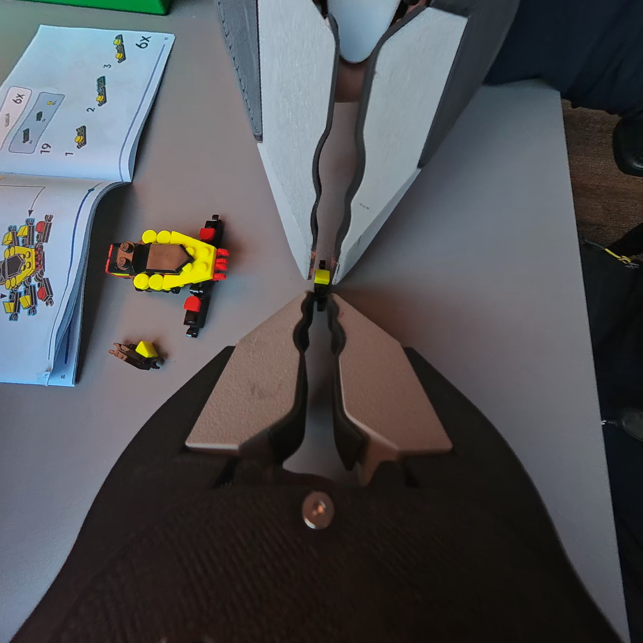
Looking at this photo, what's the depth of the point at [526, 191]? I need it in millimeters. 175 mm.
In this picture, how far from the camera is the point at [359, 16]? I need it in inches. 3.8 in.
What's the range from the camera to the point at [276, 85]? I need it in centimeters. 9.2 cm.
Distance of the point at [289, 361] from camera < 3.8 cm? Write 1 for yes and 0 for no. 0
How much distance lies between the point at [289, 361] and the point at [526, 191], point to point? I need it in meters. 0.194 m.
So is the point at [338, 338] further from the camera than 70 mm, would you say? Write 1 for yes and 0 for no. 1
